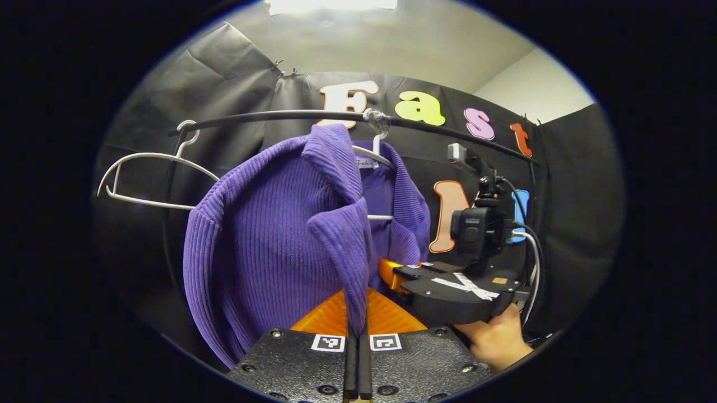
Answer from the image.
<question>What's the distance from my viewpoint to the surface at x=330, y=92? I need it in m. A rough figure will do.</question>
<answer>0.66 m</answer>
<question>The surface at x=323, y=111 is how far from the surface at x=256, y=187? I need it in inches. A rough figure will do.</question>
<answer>7 in</answer>
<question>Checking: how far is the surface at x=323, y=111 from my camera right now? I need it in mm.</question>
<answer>229 mm</answer>
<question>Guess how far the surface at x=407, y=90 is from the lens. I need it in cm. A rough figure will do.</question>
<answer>67 cm</answer>
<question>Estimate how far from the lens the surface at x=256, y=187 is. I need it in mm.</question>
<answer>119 mm</answer>
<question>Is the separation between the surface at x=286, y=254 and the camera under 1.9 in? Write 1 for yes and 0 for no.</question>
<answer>0</answer>
